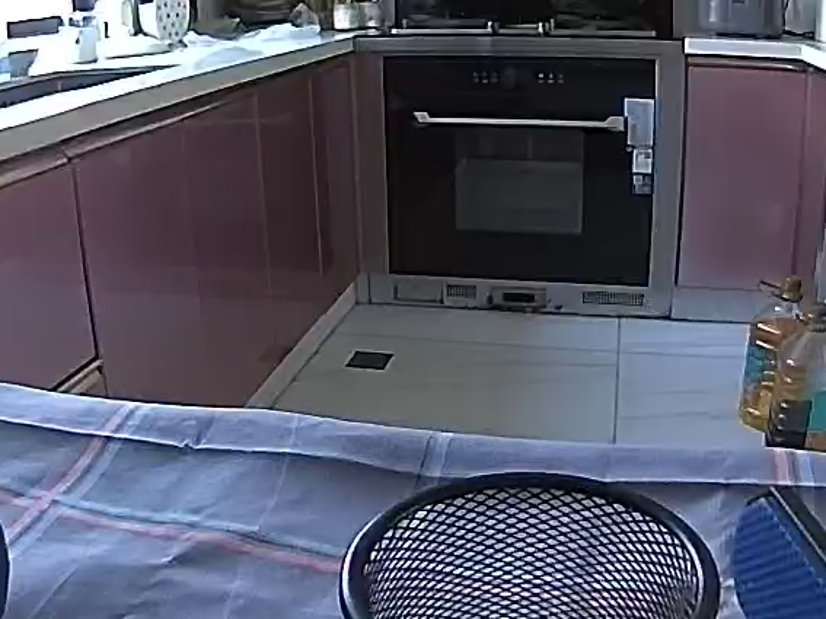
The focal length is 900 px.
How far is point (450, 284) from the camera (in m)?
2.61
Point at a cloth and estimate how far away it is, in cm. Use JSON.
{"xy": [137, 488], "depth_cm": 40.3}
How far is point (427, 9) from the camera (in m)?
2.55
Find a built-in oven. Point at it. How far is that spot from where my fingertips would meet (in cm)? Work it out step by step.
Where the fingertips would meet: pixel (371, 503), depth ≈ 12.9 cm
Built-in oven: pixel (525, 174), depth ≈ 245.2 cm
Ahead = object depth - fingertip depth = 245.2 - 12.9 = 232.3 cm
Right of the fingertips ≈ 44.5 cm
Down from the fingertips ≈ -26.8 cm
Straight-line distance = sqrt(ahead^2 + right^2 + down^2) = sqrt(232.3^2 + 44.5^2 + (-26.8)^2) = 238.0 cm
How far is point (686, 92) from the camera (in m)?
2.25
